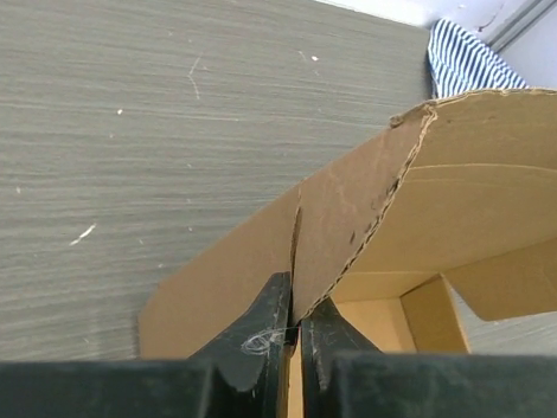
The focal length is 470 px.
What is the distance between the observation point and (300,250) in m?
0.129

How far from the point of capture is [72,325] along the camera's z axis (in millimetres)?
320

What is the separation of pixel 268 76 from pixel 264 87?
0.019 metres

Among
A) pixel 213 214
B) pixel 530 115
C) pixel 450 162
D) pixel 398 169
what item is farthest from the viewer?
pixel 213 214

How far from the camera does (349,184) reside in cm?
11.9

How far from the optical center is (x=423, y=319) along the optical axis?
43.4 cm

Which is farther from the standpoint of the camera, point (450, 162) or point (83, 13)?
point (83, 13)

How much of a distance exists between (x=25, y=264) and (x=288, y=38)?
0.393m

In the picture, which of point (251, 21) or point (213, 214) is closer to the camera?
point (213, 214)

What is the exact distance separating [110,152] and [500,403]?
1.309 feet

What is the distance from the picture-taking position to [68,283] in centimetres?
33.2

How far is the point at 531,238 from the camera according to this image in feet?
1.034

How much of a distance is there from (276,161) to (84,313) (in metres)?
0.231

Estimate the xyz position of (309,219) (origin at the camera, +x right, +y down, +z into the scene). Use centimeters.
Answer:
(0.9, 0.3, 13.1)

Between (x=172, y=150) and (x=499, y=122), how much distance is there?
0.319 m

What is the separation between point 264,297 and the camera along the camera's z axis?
122mm

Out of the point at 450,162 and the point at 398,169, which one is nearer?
the point at 398,169

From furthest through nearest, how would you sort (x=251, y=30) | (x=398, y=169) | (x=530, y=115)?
(x=251, y=30)
(x=530, y=115)
(x=398, y=169)

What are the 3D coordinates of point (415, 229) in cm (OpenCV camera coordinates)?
(8.1, 1.2, 27.1)

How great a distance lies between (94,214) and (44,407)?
0.353m

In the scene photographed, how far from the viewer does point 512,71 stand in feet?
2.507

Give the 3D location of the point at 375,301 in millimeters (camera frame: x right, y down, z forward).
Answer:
(93, 90, 442)

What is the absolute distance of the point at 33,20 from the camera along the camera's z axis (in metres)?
0.421
